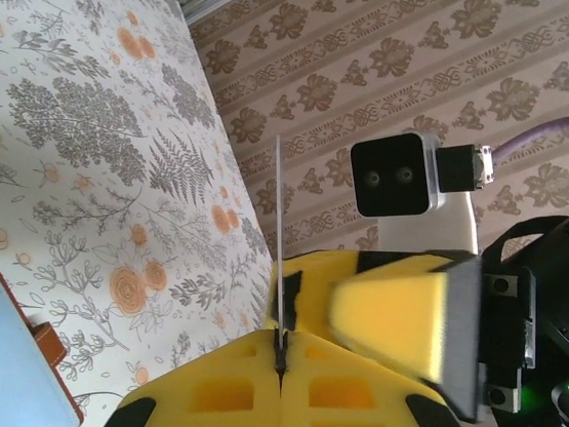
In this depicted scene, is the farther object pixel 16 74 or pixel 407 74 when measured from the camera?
pixel 407 74

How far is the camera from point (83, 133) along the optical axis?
330mm

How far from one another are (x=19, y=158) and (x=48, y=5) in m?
0.176

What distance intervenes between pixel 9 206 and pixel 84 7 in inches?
10.35

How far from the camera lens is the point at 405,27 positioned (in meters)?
0.637

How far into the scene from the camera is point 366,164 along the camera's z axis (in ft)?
0.703

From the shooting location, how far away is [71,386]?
0.238 meters

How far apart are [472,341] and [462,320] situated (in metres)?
0.013

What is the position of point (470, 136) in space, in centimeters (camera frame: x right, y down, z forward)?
(28.1, -11.8, 61.0)

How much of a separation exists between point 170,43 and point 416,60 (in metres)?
0.382

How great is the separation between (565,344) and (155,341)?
0.911ft

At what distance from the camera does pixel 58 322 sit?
24.6 cm

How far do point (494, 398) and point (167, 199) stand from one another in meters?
0.339

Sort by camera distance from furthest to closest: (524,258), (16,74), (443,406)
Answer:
(16,74)
(524,258)
(443,406)

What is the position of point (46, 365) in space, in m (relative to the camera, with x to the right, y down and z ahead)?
(-0.127, 0.081, 0.208)

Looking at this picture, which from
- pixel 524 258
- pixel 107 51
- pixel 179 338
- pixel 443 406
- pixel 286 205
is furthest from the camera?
pixel 286 205

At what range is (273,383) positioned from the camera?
0.227 feet

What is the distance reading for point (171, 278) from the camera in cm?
37.5

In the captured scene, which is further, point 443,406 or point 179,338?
point 179,338

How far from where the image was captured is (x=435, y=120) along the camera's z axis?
0.626 meters

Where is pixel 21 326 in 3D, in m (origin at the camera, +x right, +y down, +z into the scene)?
(-0.137, 0.059, 0.203)

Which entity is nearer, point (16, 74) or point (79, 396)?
point (79, 396)

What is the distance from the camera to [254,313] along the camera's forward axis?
0.514 meters
